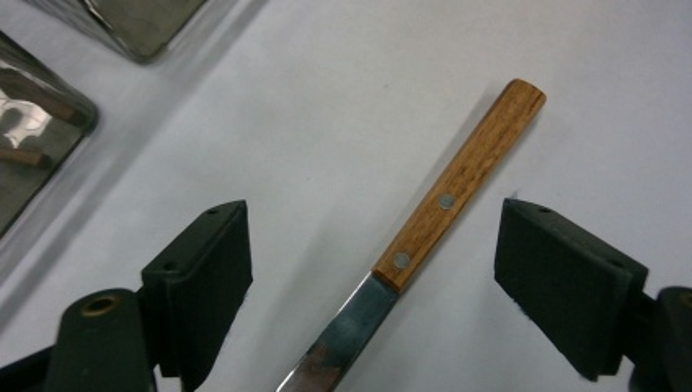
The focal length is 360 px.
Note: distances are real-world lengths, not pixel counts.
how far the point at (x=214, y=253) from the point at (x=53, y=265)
Roughly 10.9 cm
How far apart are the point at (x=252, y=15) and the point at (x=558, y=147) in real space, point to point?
Roughly 15.2 cm
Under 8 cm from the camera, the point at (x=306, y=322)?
No
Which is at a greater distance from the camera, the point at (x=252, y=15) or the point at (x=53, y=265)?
The point at (x=252, y=15)
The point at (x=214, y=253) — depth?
Roughly 7.5 cm
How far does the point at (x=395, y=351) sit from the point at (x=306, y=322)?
Roughly 3.4 cm
